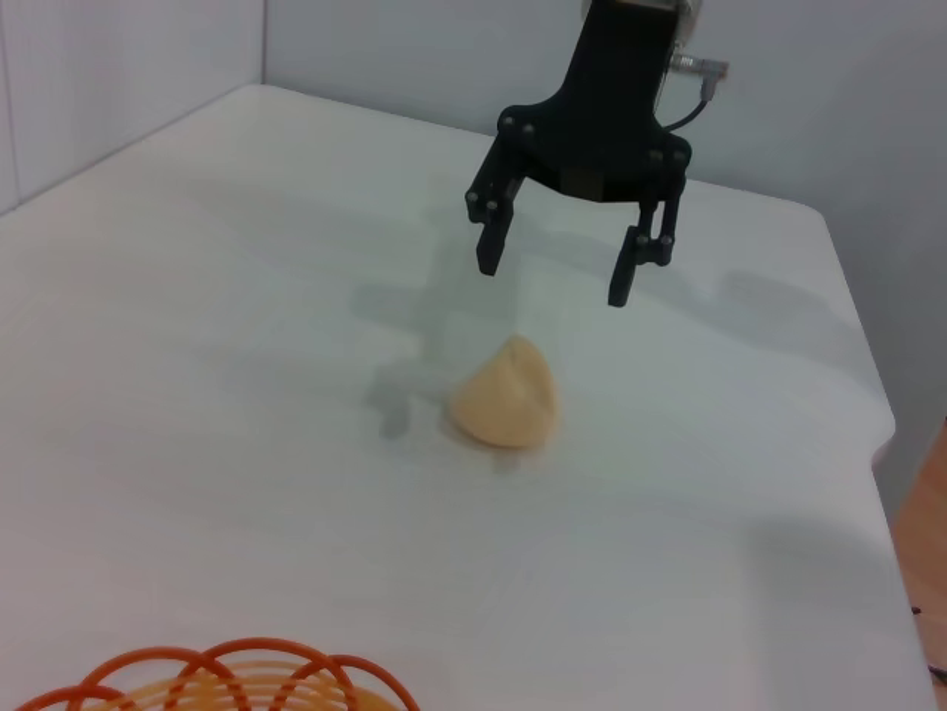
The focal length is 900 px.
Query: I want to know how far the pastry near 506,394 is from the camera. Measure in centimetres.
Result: Approximately 46.3 cm.
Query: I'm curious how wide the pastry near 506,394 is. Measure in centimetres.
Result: I'd put it at 5.5 cm.
